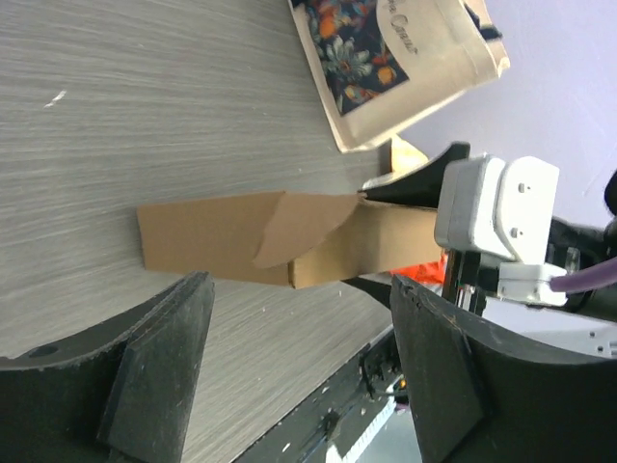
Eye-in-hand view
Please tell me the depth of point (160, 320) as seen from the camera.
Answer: Roughly 3.7 in from the viewpoint.
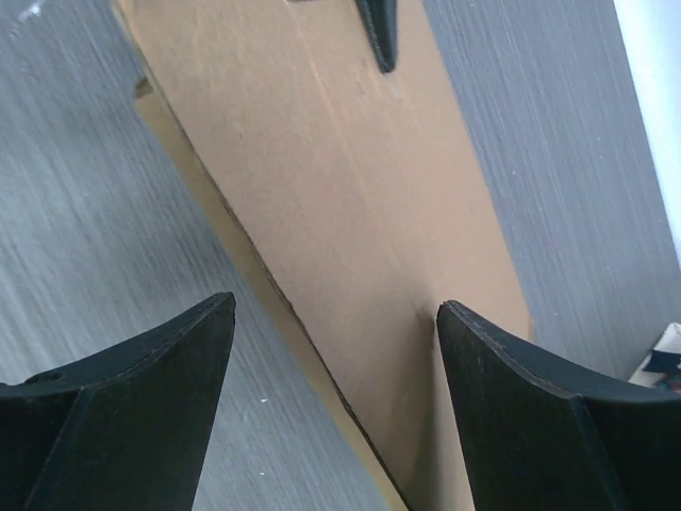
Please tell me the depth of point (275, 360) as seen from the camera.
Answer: Roughly 11.4 in from the viewpoint.
